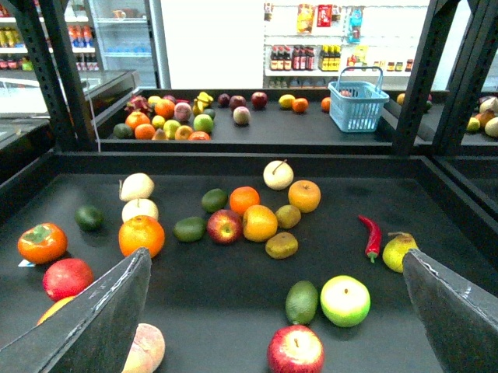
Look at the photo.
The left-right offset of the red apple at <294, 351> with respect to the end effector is 0.055 m to the right.
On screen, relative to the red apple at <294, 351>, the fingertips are higher.
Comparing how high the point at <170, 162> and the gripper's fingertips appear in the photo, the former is higher.
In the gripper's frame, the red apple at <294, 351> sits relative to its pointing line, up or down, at 0.346 m down.
